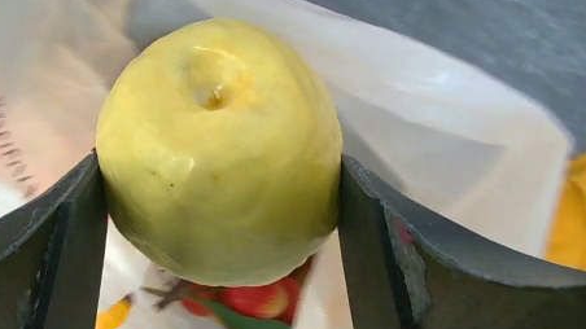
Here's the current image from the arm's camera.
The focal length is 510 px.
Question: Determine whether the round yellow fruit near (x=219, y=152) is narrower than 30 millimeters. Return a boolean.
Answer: false

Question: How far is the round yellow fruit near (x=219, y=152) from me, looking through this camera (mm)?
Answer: 119 millimeters

